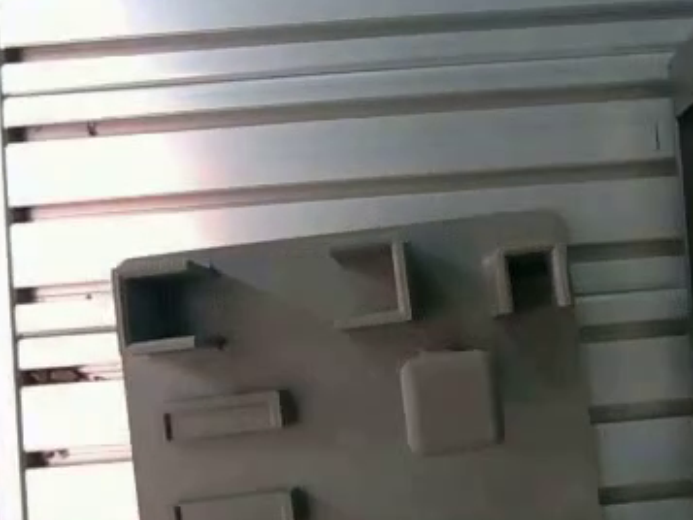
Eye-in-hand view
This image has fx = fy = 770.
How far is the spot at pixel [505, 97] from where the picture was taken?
roughly 379 mm
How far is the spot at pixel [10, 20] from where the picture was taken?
roughly 405 mm
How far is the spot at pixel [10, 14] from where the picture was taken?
roughly 405 mm
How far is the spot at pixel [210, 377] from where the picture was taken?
roughly 371 mm
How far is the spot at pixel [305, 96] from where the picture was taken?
roughly 387 mm
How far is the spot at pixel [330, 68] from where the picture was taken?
roughly 389 mm
